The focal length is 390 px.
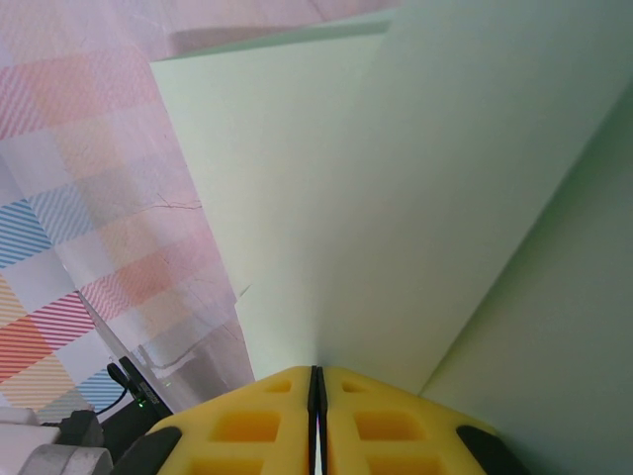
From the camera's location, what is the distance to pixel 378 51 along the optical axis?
0.05 meters

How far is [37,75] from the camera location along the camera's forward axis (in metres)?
0.17

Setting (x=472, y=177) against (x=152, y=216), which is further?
(x=152, y=216)

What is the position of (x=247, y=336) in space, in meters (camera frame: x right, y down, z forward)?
(-0.021, 0.033, 0.130)

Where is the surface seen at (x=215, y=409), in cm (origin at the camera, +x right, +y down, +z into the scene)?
(-1.7, 3.0, 6.9)

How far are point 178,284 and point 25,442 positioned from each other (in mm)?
74

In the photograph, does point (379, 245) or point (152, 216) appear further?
point (152, 216)

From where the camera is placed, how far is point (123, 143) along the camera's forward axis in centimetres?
13.3

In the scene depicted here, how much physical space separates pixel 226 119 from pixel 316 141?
2.5 cm

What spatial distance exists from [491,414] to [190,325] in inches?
5.76

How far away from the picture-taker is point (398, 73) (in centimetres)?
4.7

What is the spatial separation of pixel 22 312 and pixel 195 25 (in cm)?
73.2

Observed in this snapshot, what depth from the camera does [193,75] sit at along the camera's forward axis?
7.9 cm

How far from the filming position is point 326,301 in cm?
8.4

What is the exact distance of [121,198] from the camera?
166 millimetres

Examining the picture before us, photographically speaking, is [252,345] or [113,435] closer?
[252,345]

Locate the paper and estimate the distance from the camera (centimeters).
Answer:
(445, 198), 5.0 centimeters

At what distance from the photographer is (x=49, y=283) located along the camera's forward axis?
64.3 cm
